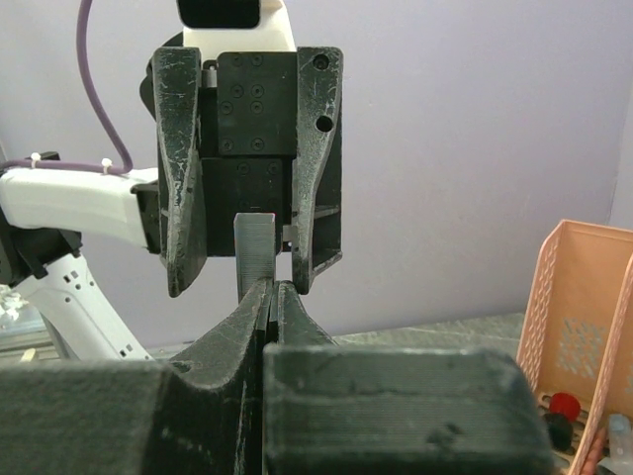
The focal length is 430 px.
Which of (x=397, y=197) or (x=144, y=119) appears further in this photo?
(x=397, y=197)

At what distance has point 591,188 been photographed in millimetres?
786

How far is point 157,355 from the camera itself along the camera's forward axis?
31.64 inches

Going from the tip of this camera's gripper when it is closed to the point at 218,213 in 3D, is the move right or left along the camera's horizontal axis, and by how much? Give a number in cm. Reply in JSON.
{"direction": "left", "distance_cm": 3.6}

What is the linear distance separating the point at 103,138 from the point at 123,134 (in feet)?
0.106

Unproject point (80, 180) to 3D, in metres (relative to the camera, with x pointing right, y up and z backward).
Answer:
(-0.205, 0.049, -0.360)

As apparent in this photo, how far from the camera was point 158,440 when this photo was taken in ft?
0.111

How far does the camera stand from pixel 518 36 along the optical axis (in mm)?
666

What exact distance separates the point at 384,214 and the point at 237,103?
57.2cm

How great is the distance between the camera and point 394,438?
0.030m

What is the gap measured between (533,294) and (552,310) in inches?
3.97

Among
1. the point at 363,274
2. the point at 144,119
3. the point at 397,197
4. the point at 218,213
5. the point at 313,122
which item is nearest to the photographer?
the point at 313,122

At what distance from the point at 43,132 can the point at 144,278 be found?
28.8 centimetres

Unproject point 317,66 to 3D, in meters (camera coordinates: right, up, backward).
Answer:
(0.000, 0.079, -0.199)

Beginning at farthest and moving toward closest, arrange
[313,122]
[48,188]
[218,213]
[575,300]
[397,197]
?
[397,197], [575,300], [48,188], [218,213], [313,122]

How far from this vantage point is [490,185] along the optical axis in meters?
0.759

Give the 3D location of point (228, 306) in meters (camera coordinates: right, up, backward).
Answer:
(-0.164, -0.128, -0.792)

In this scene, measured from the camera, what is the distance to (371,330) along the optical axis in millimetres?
847

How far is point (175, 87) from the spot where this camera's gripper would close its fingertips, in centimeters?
10.7

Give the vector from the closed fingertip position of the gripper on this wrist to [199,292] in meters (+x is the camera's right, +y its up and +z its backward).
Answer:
(-0.201, -0.082, -0.626)

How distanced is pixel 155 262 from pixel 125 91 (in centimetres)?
28.8

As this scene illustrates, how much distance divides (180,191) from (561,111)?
0.742 meters

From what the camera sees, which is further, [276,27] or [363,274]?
[363,274]

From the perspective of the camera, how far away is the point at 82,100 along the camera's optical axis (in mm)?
628

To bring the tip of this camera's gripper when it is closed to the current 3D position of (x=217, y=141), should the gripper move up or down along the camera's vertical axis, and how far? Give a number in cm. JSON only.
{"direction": "up", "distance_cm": 6.7}

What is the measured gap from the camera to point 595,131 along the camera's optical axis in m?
0.743

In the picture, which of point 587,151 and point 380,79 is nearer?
point 380,79
